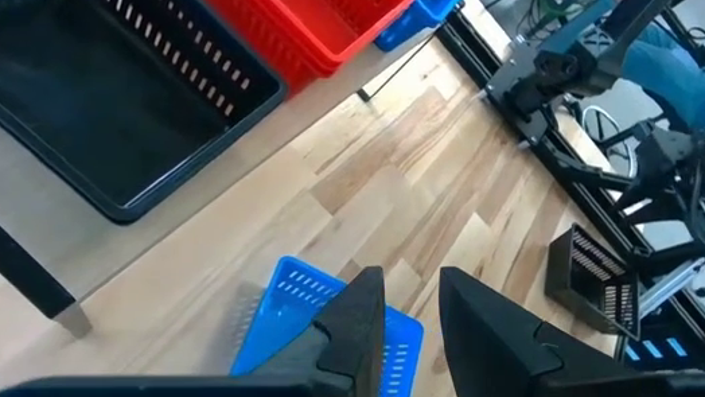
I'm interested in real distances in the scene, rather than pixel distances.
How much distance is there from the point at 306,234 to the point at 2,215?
10.69 inches

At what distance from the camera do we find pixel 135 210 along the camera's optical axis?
184mm

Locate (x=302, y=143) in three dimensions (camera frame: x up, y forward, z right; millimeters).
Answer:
(61, 495, -55)

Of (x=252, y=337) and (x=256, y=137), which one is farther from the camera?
(x=252, y=337)

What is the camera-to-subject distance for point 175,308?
1.214 ft

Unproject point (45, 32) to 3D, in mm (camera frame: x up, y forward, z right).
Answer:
(89, 245, -164)

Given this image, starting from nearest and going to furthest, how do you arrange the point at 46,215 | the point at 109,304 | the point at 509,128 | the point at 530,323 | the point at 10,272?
the point at 530,323 < the point at 10,272 < the point at 46,215 < the point at 109,304 < the point at 509,128

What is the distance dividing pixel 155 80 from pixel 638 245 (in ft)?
2.69

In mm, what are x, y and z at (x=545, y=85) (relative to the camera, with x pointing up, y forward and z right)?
(171, 646, 293)

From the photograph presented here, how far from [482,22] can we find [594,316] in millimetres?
526

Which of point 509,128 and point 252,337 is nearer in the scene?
point 252,337

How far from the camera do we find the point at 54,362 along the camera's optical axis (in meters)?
0.32

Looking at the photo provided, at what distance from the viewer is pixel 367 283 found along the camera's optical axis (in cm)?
9.2

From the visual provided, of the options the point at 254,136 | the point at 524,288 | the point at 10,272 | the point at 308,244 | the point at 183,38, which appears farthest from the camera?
the point at 524,288

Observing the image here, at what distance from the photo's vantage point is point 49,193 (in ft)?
0.73

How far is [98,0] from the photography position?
0.26 meters

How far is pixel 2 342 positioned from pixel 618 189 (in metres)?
0.78

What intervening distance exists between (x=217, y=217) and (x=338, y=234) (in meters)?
0.13

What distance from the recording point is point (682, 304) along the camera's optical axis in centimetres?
76.2

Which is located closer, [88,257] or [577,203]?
[88,257]

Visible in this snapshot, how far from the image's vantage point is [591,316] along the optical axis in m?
0.61

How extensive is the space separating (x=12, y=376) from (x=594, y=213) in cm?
78.4

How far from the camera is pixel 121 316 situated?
0.35 meters
